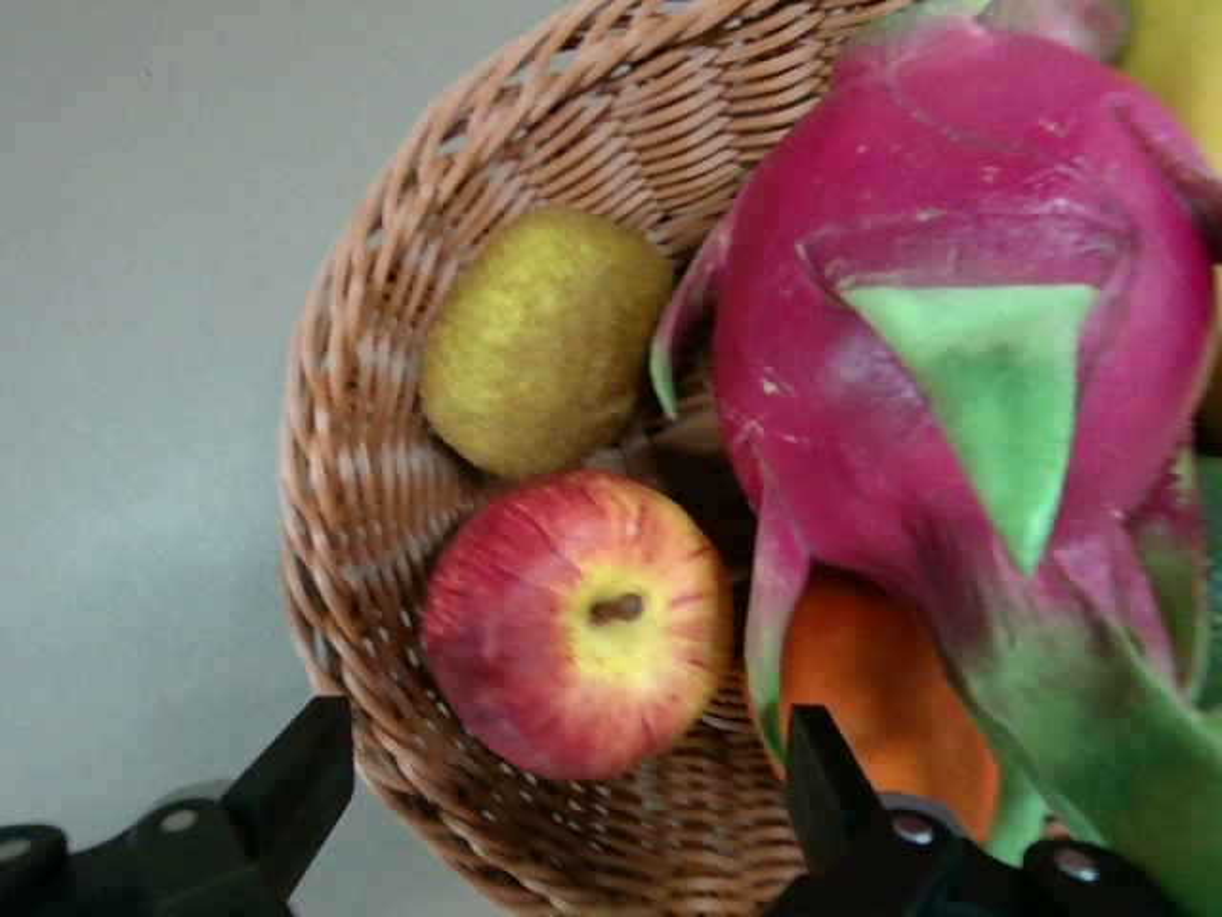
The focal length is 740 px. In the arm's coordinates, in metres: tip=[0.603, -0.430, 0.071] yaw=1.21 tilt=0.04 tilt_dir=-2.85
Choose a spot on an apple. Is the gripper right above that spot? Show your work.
Apple: at (579, 625)
Going straight down, the gripper lands at: (570, 746)
Offset right in the image ~ 0.003 m
Offset up in the image ~ 0.028 m
Image right, in the arm's axes = (cos(yaw), sin(yaw)) = (cos(1.21), sin(1.21)) = (0.353, 0.936)
Image up, in the arm's axes = (-sin(yaw), cos(yaw)) = (-0.936, 0.353)
Move = offset right * image right + offset up * image up = 0.003 * (0.353, 0.936) + 0.028 * (-0.936, 0.353) = (-0.025, 0.013) m
Goal = tip + move = (0.603, -0.430) + (-0.025, 0.013) = (0.578, -0.417) m
Length of the move = sqrt((-0.025)**2 + 0.013**2) = 0.028 m
Lined up (within 0.02 m)? 0.028 >= 0.02, so no
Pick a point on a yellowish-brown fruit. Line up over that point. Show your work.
Yellowish-brown fruit: at (537, 344)
Going straight down, the gripper lands at: (570, 746)
Offset right in the image ~ -0.006 m
Offset up in the image ~ 0.090 m
Image right, in the arm's axes = (cos(yaw), sin(yaw)) = (cos(1.21), sin(1.21)) = (0.353, 0.936)
Image up, in the arm's axes = (-sin(yaw), cos(yaw)) = (-0.936, 0.353)
Move = offset right * image right + offset up * image up = -0.006 * (0.353, 0.936) + 0.090 * (-0.936, 0.353) = (-0.086, 0.026) m
Goal = tip + move = (0.603, -0.430) + (-0.086, 0.026) = (0.517, -0.404) m
Length of the move = sqrt((-0.086)**2 + 0.026**2) = 0.090 m
Lined up before the move (within 0.02 m)? 0.090 >= 0.02, so no
